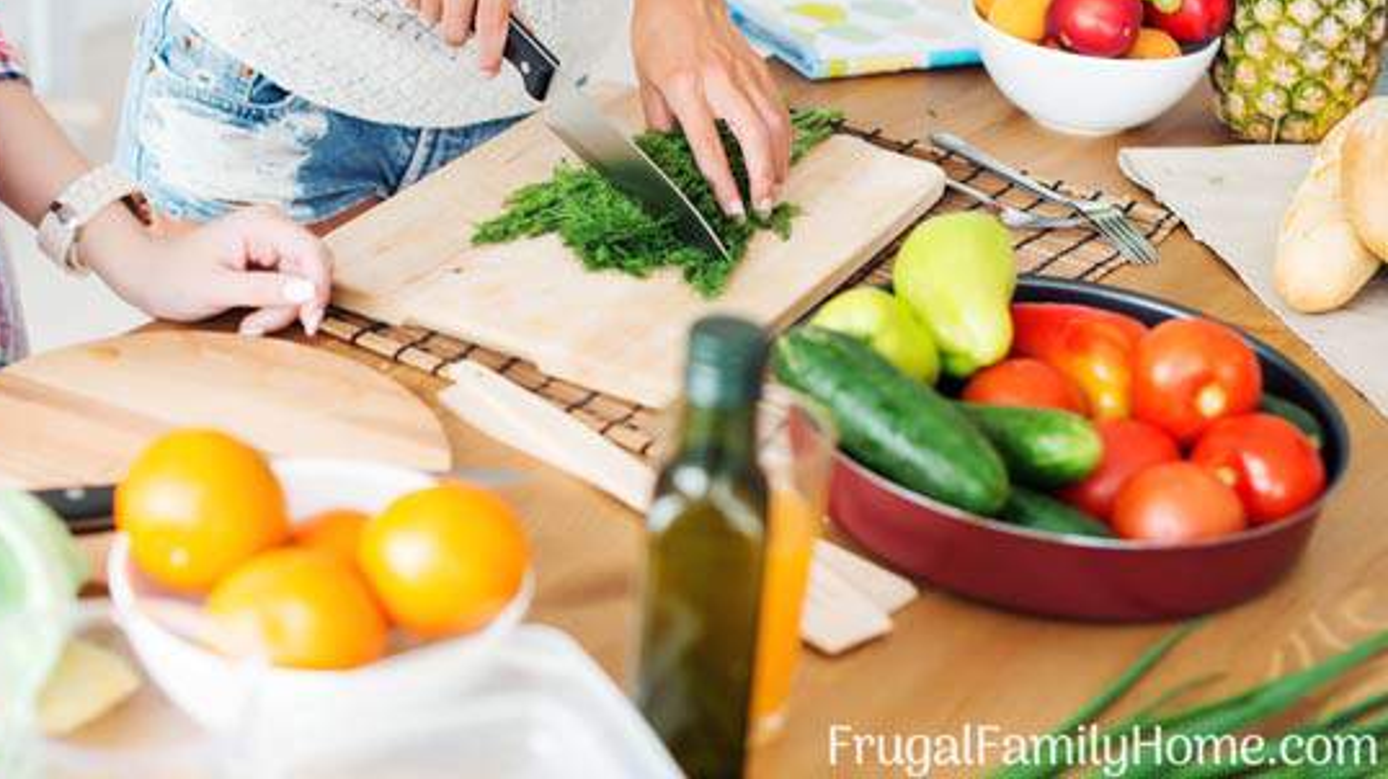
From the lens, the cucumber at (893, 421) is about 1671 mm away.
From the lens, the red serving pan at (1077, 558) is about 1644 mm away.
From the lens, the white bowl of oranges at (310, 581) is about 1443 mm away.
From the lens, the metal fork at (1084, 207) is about 2177 mm away.
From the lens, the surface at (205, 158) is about 2376 mm away.
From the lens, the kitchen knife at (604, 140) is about 2052 mm away.
